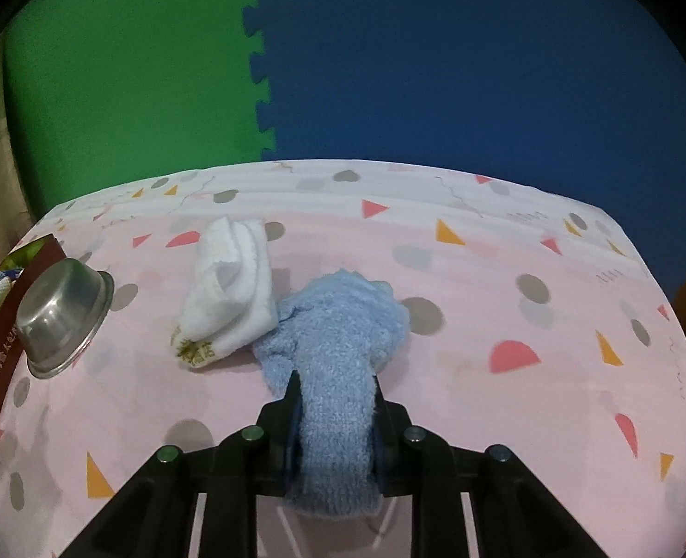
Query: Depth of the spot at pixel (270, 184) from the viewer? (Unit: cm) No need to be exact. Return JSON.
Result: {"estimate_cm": 31}
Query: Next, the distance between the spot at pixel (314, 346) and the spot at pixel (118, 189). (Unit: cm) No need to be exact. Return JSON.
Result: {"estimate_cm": 53}
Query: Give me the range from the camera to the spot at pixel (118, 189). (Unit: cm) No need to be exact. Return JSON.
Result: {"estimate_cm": 38}
